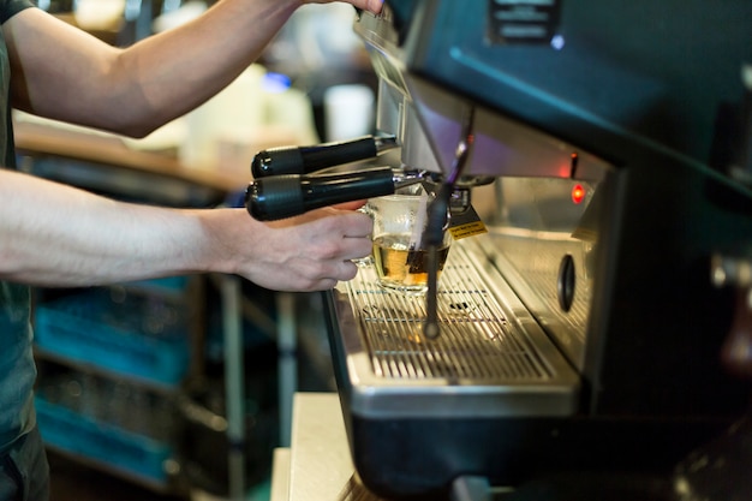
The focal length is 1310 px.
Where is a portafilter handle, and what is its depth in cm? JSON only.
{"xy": [321, 190], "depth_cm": 111.3}
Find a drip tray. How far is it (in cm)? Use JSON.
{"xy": [455, 359], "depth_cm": 112.6}
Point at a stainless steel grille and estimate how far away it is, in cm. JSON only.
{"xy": [460, 330], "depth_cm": 118.9}
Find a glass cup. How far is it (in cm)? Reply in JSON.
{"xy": [403, 240], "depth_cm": 128.7}
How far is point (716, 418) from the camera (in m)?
1.097
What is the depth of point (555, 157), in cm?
109.5
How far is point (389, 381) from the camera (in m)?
1.077
